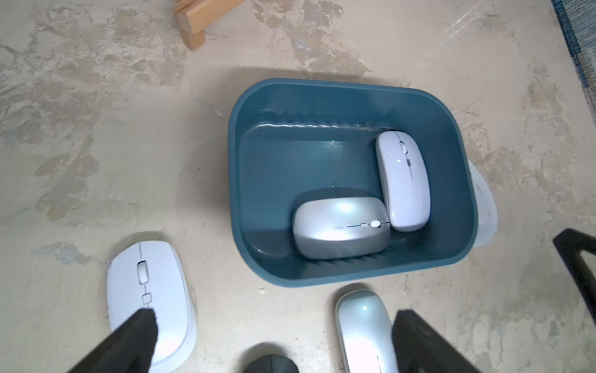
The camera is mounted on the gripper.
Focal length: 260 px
Hey, which is nearer the camera, the spot at 264,56 or the spot at 570,138? spot at 264,56
Give me the range from the camera to the white mouse at 403,181. (in inches) Number only. 11.8
Please report the distance between the lens and the silver mouse at 341,227. (in inches) Number only. 10.4
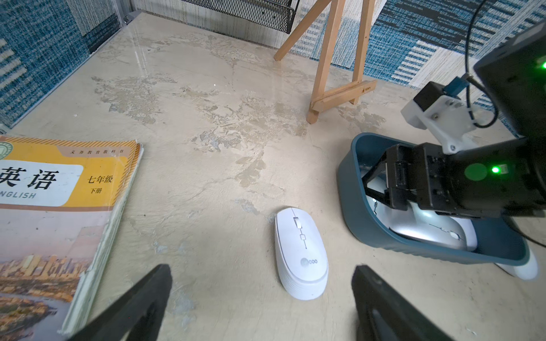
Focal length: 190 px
Hey, which is nearer the camera, the spot at 255,27 or the white mouse at 301,253? white mouse at 301,253
Give me the range from the camera to the silver mouse at 425,227. (in inches) Number only. 10.6
Please report the distance between the lens and the spot at 465,302. (in inches) Number only. 10.0
